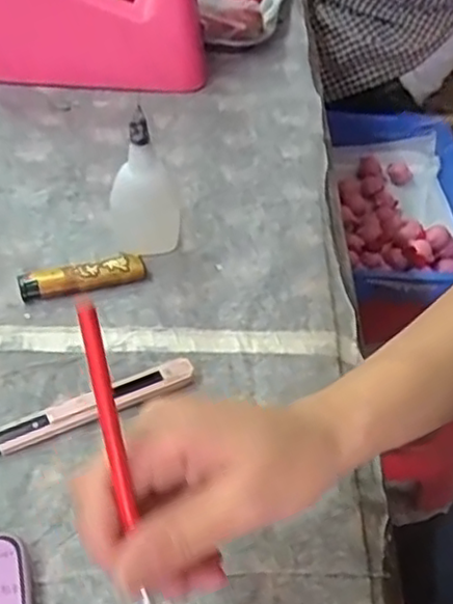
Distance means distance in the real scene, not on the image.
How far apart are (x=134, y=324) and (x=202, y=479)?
0.715 feet

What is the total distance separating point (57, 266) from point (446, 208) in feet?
2.442

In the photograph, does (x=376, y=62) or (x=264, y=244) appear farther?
(x=376, y=62)

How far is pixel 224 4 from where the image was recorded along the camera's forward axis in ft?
2.253

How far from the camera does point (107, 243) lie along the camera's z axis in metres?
0.494

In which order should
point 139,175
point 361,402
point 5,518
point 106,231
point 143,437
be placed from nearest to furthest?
1. point 143,437
2. point 361,402
3. point 5,518
4. point 139,175
5. point 106,231

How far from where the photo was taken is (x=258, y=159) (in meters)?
0.587

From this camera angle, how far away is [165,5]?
0.628 m

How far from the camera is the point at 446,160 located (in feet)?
3.696

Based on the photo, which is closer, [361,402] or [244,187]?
[361,402]

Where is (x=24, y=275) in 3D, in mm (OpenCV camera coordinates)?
(-130, -16, 462)

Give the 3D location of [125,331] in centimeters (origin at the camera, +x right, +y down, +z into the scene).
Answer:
(-6.2, 1.9, 43.8)

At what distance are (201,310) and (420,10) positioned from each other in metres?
0.824

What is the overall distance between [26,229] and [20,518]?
0.233 metres

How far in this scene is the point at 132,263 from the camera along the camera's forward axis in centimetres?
46.6

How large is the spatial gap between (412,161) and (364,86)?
13.5 cm

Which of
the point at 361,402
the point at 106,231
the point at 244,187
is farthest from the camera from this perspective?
the point at 244,187

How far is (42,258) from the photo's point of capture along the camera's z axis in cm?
48.9

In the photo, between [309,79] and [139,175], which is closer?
[139,175]

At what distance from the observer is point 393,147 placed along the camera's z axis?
3.708 ft

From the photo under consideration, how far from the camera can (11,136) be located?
598mm

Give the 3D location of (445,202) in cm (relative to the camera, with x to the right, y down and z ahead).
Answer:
(32.9, -14.7, 107.7)

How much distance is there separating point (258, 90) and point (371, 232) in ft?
1.184
